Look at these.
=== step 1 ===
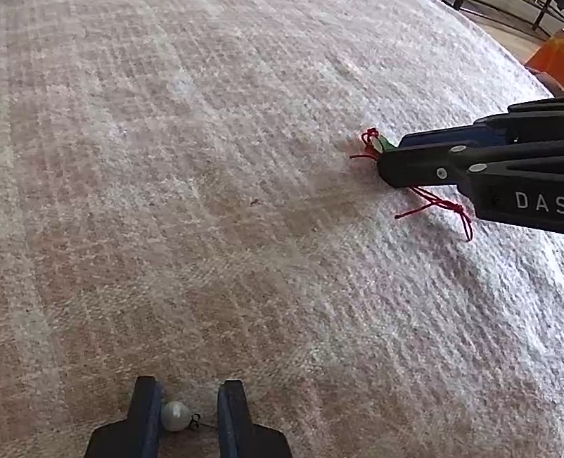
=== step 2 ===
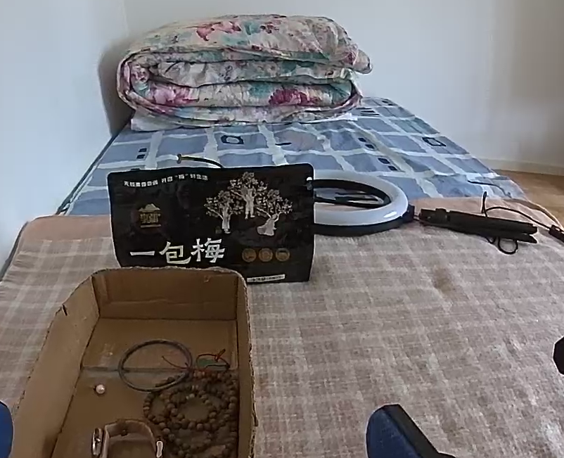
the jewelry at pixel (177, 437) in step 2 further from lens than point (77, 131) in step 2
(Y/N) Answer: N
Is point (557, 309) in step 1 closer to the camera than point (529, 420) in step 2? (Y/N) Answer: Y
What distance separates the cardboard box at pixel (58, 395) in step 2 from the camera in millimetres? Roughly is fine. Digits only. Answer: 321
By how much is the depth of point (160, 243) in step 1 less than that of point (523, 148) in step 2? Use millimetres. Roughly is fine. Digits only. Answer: 1816
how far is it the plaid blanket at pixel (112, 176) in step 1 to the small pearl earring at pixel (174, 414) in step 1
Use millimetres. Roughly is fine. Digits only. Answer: 95
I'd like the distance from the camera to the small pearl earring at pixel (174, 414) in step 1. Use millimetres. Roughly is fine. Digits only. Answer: 111
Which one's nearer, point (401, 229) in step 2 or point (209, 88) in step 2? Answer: point (401, 229) in step 2
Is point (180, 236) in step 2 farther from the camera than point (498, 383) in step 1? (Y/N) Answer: Y
